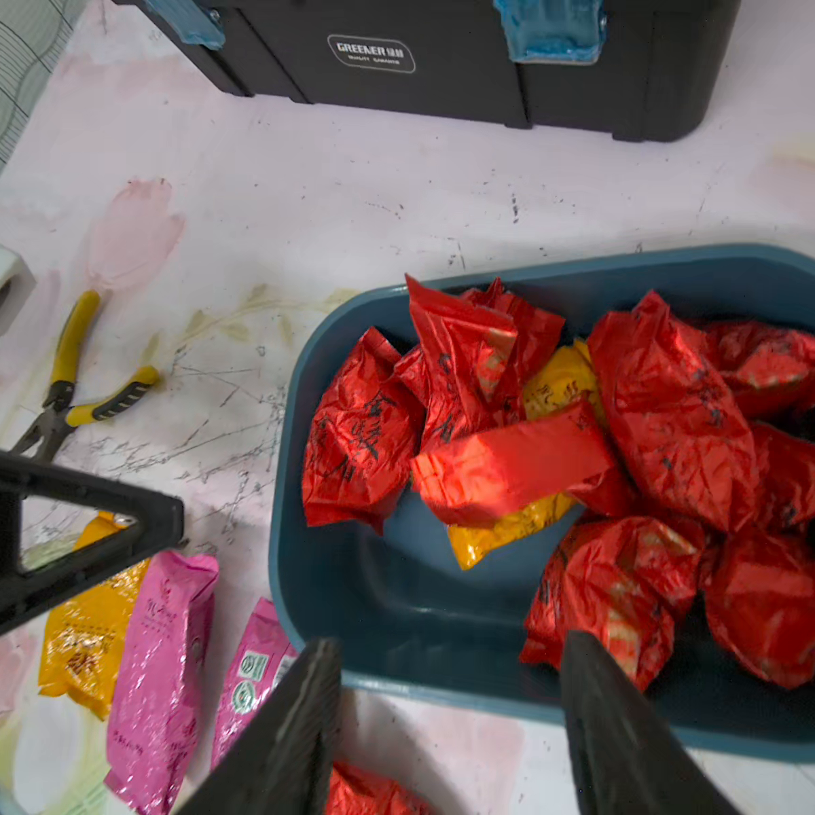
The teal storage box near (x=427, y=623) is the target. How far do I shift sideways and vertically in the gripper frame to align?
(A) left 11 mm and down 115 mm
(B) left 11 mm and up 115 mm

A

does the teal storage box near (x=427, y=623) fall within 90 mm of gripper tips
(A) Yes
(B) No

B

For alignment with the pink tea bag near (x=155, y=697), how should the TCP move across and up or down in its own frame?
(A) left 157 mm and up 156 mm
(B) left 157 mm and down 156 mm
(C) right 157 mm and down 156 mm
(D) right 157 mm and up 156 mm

B

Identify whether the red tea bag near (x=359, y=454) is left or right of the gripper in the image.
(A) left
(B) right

A

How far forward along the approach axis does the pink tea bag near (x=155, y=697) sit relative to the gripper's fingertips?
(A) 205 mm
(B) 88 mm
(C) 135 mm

B

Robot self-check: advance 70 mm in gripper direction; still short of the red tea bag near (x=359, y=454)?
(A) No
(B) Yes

B

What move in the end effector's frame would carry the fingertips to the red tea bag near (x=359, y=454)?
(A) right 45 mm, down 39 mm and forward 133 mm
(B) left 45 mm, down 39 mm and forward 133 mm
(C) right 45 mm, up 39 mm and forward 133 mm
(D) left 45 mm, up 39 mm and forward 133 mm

B

